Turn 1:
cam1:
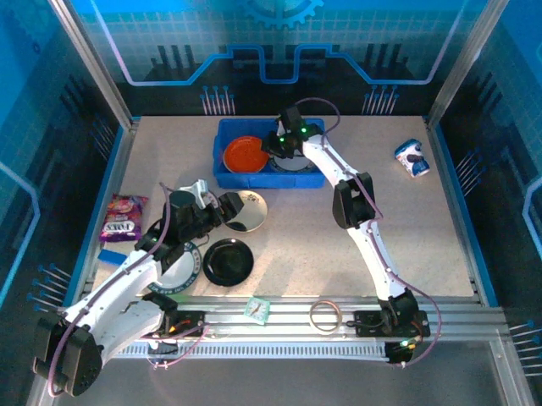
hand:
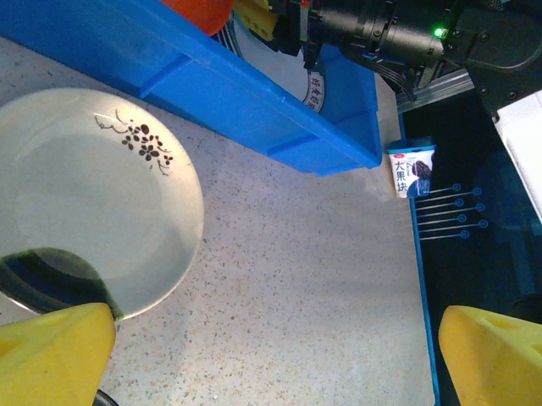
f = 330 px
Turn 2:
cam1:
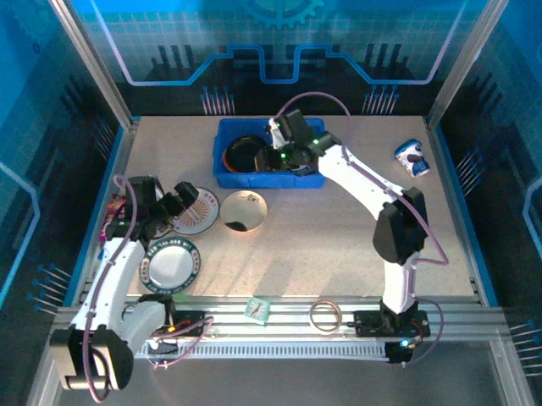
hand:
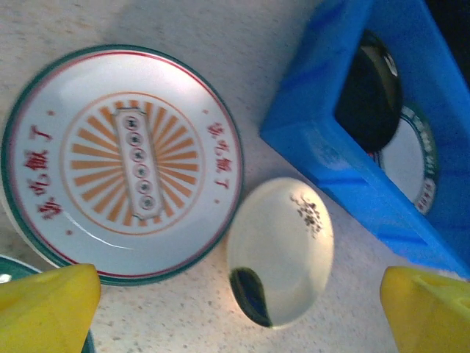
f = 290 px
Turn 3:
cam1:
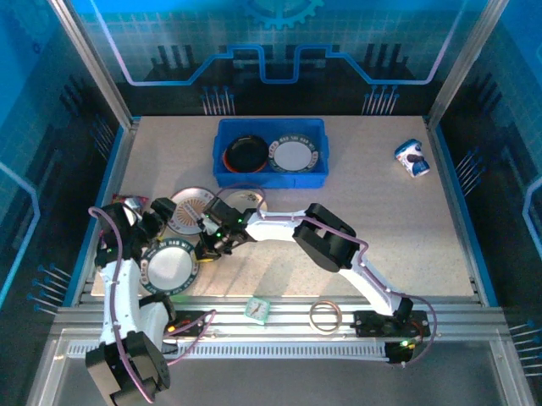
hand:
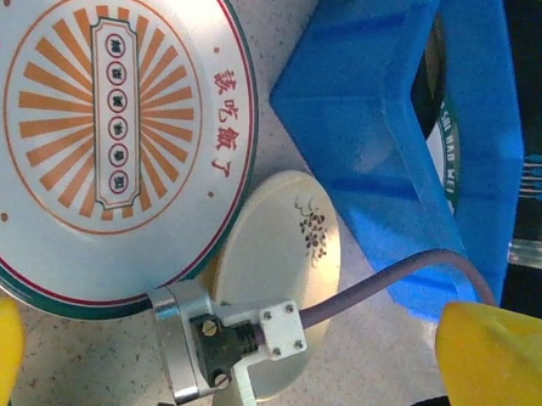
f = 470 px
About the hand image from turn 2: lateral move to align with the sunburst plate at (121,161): 9 cm left.
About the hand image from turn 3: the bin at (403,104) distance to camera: 25 cm.
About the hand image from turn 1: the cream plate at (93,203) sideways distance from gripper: 12 cm left.
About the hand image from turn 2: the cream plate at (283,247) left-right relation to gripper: Right.
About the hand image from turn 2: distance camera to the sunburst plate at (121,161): 22 cm.
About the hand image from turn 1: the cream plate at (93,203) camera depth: 22 cm.
